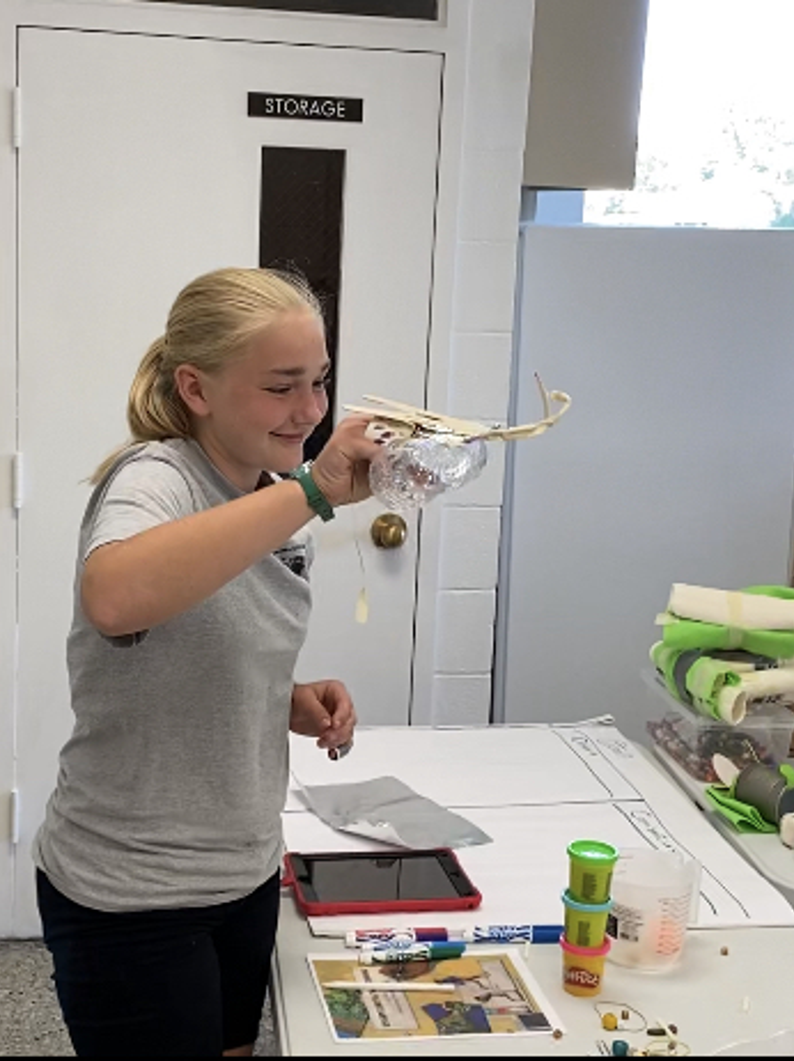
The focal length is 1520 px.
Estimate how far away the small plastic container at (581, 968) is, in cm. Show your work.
Edge pixels: (584, 947), (584, 997)
Real size across the view ≈ 5.8 cm
Apparent size = 997 − 947 = 50 px
Depth = focal length × real size ÷ apparent size = 1520 × 5.8 ÷ 50 = 176.3 cm
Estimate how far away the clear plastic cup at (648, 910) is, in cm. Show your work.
Edge pixels: (654, 849), (654, 973)
Real size across the view ≈ 14.8 cm
Apparent size = 973 − 849 = 124 px
Depth = focal length × real size ÷ apparent size = 1520 × 14.8 ÷ 124 = 181.4 cm
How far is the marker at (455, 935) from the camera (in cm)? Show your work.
Edge pixels: (349, 934), (564, 934)
Real size across the view ≈ 26.7 cm
Apparent size = 564 − 349 = 215 px
Depth = focal length × real size ÷ apparent size = 1520 × 26.7 ÷ 215 = 188.8 cm
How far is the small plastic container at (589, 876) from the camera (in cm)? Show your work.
Edge pixels: (592, 839), (592, 905)
Real size across the view ≈ 7.6 cm
Apparent size = 905 − 839 = 66 px
Depth = focal length × real size ÷ apparent size = 1520 × 7.6 ÷ 66 = 175.0 cm
